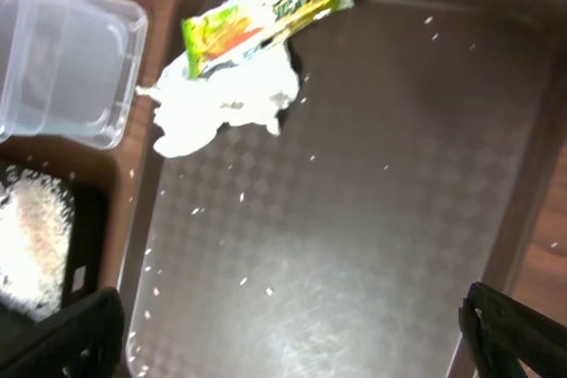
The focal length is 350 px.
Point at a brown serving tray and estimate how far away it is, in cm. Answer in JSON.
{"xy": [382, 216], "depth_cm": 25.2}
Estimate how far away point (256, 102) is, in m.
0.27
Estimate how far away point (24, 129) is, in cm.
26.6
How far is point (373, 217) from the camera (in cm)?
25.4
